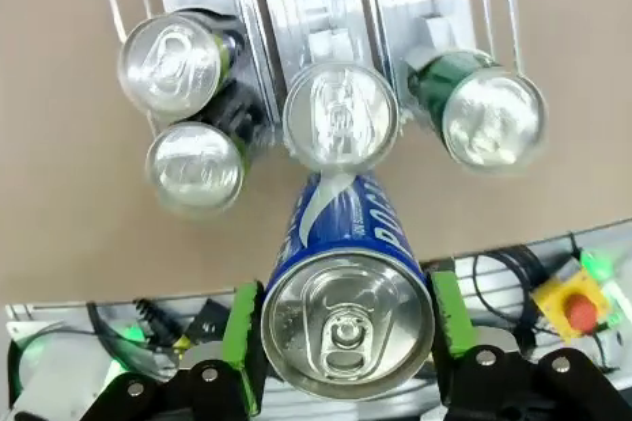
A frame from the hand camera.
Input: What does the silver-topped can at pixel [340, 117] measure across?
Output: Around 2.0 in
Input: Find the distance between the silver-topped can at pixel [340, 117] and the camera.
Output: Around 8.4 in
Input: What distance separates the silver-topped can at pixel [340, 117] from the green can at pixel [489, 114]?
Output: Around 2.8 in
